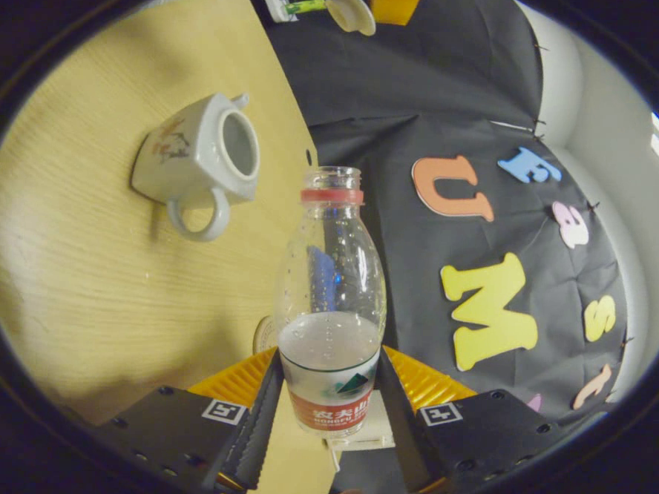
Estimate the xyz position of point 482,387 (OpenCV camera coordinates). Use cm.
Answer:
(41.5, 43.8, 43.3)

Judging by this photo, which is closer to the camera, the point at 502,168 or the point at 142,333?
the point at 142,333

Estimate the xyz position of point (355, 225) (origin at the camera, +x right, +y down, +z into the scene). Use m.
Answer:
(0.012, -0.012, 0.110)

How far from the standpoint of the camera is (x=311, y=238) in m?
0.10

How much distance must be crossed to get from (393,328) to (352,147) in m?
0.74

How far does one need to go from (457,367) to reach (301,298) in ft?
2.01

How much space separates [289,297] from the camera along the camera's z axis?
0.350 ft

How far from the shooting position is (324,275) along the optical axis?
0.332 feet

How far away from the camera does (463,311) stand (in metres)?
0.55

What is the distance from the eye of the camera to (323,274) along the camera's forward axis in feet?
0.33

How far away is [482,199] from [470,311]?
1.463ft

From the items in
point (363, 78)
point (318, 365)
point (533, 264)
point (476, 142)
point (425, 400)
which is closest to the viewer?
point (425, 400)

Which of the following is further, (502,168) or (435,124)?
(435,124)

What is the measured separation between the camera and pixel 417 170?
773 millimetres

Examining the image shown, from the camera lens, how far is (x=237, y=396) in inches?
3.03

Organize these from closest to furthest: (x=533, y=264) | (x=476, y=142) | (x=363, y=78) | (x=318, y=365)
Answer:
(x=318, y=365) → (x=533, y=264) → (x=363, y=78) → (x=476, y=142)

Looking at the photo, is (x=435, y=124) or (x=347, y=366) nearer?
(x=347, y=366)

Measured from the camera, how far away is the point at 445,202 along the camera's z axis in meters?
0.70

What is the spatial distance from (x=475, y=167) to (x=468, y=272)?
51.5cm

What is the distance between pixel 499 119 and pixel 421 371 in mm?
1463

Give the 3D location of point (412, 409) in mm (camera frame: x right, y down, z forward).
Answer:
(32, 73, 68)

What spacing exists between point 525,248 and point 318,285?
823 mm

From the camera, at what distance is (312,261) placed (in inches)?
4.06
